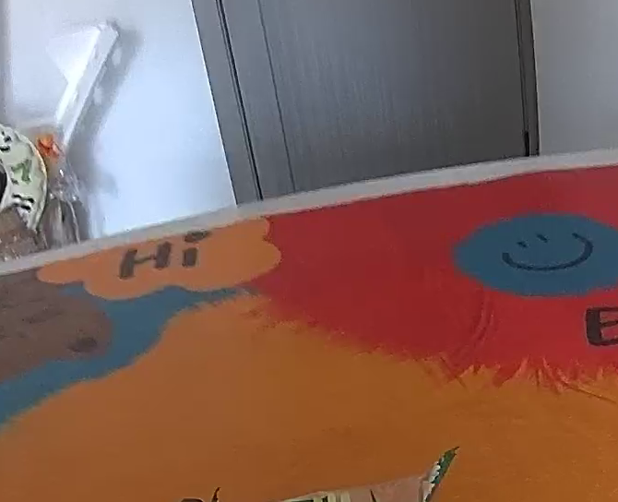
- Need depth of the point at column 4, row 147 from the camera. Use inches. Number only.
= 59.0
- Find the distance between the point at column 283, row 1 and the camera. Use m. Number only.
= 1.743
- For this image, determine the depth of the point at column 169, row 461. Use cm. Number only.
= 24.7
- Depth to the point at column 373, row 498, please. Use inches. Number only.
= 5.1
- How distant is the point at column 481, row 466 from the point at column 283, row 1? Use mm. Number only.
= 1696
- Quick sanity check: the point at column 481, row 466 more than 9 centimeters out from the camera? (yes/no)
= yes
